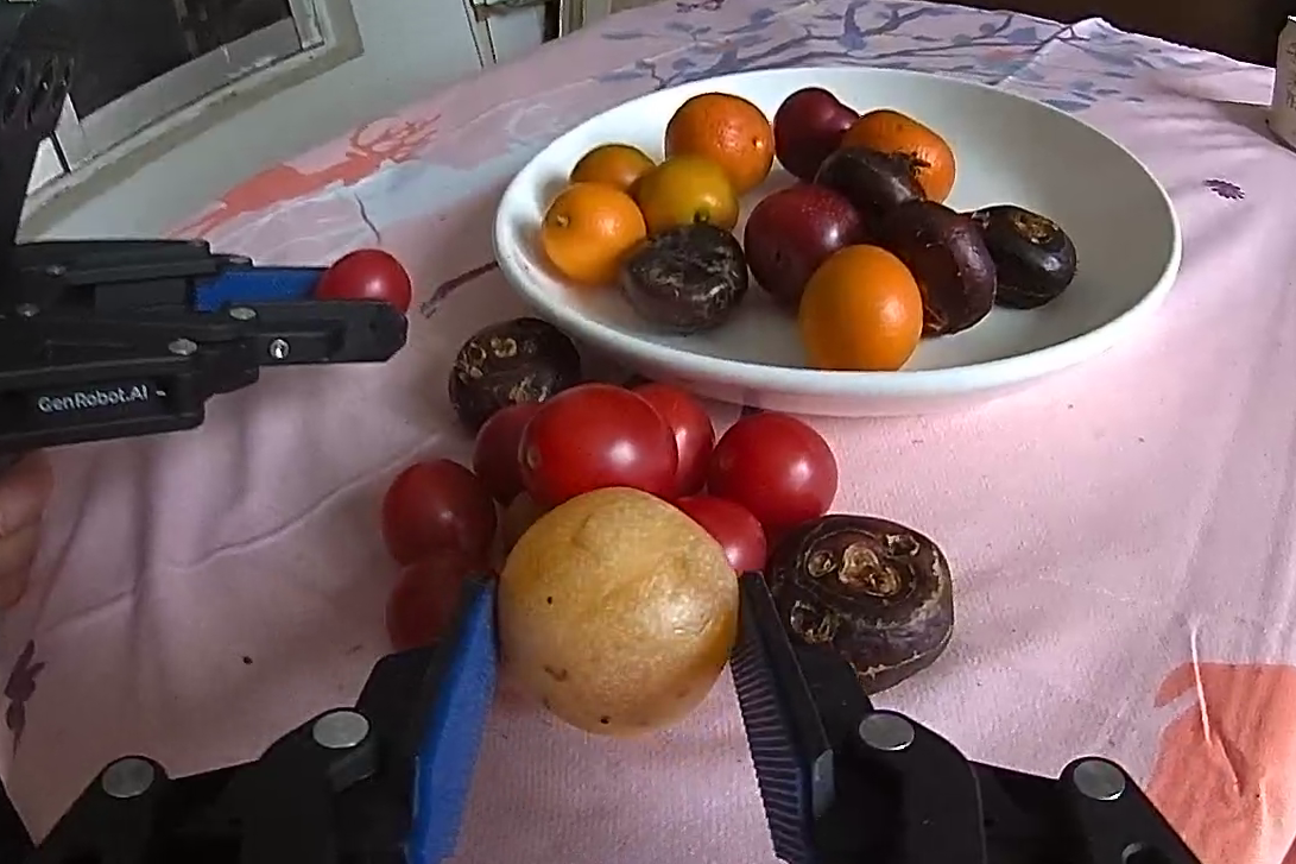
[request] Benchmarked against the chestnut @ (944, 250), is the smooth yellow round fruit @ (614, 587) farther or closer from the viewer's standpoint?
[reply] closer
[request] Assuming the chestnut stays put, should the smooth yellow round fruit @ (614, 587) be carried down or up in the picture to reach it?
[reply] up
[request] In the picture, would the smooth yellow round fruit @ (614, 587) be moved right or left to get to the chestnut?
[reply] right
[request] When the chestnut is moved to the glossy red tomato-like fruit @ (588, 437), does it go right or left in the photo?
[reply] left
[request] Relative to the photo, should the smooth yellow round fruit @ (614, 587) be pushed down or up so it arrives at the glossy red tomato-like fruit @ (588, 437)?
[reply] up
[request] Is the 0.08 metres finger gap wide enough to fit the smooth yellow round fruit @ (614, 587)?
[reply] Yep.
